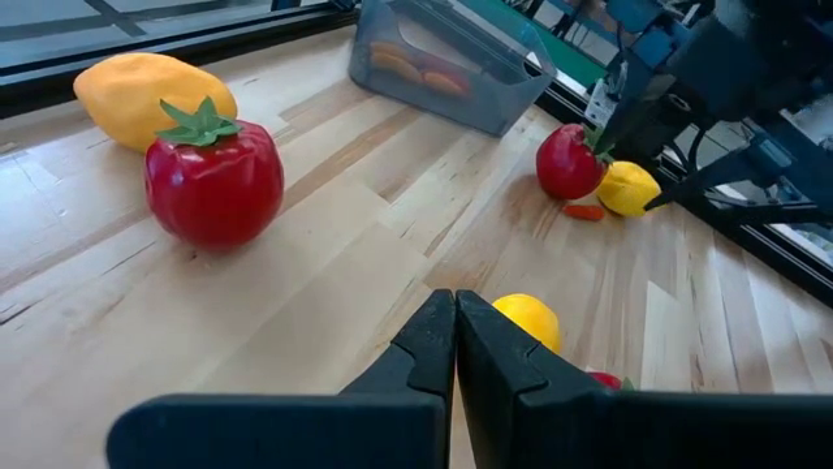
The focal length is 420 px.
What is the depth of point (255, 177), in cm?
20.1
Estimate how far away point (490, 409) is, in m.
0.071
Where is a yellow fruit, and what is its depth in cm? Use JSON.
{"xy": [122, 85], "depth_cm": 21.4}
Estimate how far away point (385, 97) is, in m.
0.408
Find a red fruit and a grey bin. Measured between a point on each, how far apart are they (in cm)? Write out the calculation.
Red fruit: pixel (570, 168), depth ~ 38.3 cm
Grey bin: pixel (449, 69), depth ~ 38.5 cm
Difference across the image ~ 14.3 cm
Depth difference = 38.5 - 38.3 = 0.2 cm
Distance = sqrt(difference across the image**2 + depth difference**2) = sqrt(14.3**2 + 0.2**2) = 14.3 cm
